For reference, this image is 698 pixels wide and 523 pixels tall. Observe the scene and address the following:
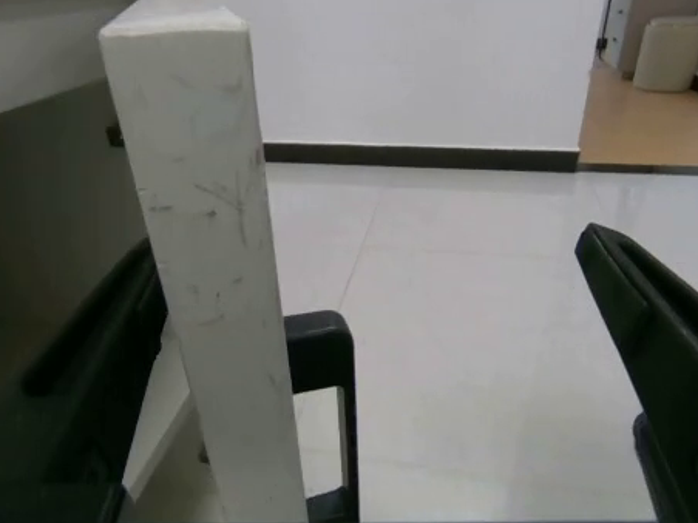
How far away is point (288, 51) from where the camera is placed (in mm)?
1848

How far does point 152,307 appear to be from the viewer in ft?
0.340

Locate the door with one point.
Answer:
(206, 269)

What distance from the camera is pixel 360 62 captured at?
187.4cm

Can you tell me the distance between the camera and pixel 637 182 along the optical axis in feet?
5.929

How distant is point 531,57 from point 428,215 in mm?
725

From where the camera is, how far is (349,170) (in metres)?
1.856

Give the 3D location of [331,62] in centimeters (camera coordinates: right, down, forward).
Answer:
(-6.7, -72.0, 185.7)

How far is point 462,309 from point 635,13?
114.39 inches

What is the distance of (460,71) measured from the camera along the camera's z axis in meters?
1.839

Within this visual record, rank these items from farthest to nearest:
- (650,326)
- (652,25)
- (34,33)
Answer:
(652,25) > (34,33) > (650,326)

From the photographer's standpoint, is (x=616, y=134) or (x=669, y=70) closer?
(x=616, y=134)

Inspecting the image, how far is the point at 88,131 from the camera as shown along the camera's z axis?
1.416 ft

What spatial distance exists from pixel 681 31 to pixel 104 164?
3.272 meters

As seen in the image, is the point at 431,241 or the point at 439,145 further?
the point at 439,145

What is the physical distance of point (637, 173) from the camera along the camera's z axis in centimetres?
188.4

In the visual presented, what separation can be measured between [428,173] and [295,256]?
0.752m

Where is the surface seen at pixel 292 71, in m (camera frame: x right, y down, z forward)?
(-0.210, -0.696, 1.882)
